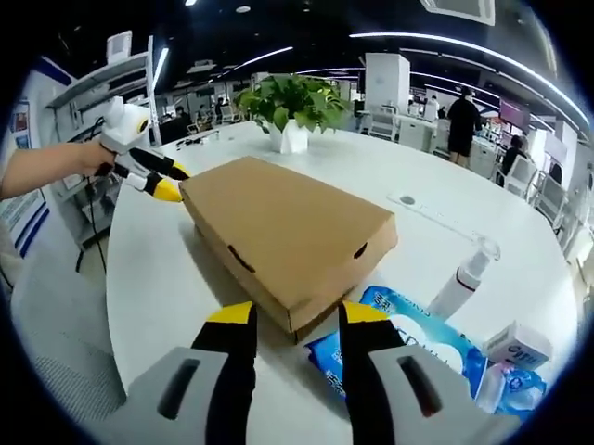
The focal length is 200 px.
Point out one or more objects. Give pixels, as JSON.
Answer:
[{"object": "blue wipes pack", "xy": [418, 341]}, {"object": "small white carton", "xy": [522, 347]}, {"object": "spray bottle", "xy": [466, 275]}]

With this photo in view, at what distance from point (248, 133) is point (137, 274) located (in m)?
1.047

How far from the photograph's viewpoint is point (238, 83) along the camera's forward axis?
5.083m

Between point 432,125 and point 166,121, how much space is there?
3.908 metres

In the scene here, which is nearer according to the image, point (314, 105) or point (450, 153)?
point (314, 105)

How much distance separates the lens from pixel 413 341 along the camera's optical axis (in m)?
0.125

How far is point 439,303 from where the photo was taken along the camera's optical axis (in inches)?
5.73

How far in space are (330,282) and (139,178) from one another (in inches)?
10.98

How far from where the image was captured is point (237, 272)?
165 mm

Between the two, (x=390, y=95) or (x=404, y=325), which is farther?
(x=390, y=95)

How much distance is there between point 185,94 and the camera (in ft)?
14.539

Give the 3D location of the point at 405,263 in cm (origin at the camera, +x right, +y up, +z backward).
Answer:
(15.7, -6.5, -24.9)

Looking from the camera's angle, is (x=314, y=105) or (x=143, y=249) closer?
(x=143, y=249)

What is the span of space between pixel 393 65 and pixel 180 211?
5.669 m

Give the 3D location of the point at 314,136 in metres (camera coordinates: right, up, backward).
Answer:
(0.083, 0.411, -0.912)

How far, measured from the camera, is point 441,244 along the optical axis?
27.4 centimetres

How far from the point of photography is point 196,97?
4.682 m

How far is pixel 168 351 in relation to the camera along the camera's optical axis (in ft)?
0.479
